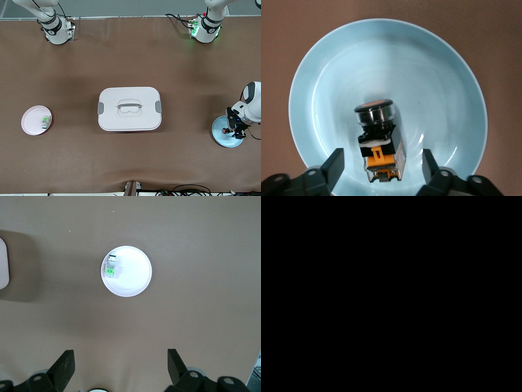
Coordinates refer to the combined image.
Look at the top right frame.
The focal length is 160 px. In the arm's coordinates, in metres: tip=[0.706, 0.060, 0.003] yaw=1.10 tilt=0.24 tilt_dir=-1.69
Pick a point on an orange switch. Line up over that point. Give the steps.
Orange switch: pixel (378, 140)
Going straight down, the gripper lands at: (382, 159)
Gap right in the image ~ 0.008 m (measured in the arm's xy plane; from this camera angle, the point appears left of the landing spot)
Gap up in the image ~ 0.037 m
Image right, in the arm's axes = (cos(yaw), sin(yaw)) = (cos(1.10), sin(1.10)) = (0.454, 0.891)
Image up, in the arm's axes = (-sin(yaw), cos(yaw)) = (-0.891, 0.454)
Move = gap right * image right + gap up * image up = 0.008 * (0.454, 0.891) + 0.037 * (-0.891, 0.454) = (-0.029, 0.024) m
New position = tip + move = (0.706, 0.060) + (-0.029, 0.024) = (0.677, 0.084) m
Length of the move = sqrt((-0.029)**2 + 0.024**2) = 0.038 m
Already lined up (within 0.02 m)? 0.038 >= 0.02, so no
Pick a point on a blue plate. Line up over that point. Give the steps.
Blue plate: pixel (444, 81)
Going straight down, the gripper lands at: (382, 159)
Gap right in the image ~ 0.058 m
Gap up in the image ~ 0.081 m
Image right, in the arm's axes = (cos(yaw), sin(yaw)) = (cos(1.10), sin(1.10)) = (0.454, 0.891)
Image up, in the arm's axes = (-sin(yaw), cos(yaw)) = (-0.891, 0.454)
Move = gap right * image right + gap up * image up = 0.058 * (0.454, 0.891) + 0.081 * (-0.891, 0.454) = (-0.046, 0.088) m
New position = tip + move = (0.706, 0.060) + (-0.046, 0.088) = (0.660, 0.148) m
Length of the move = sqrt((-0.046)**2 + 0.088**2) = 0.099 m
Already lined up (within 0.02 m)? 0.099 >= 0.02, so no
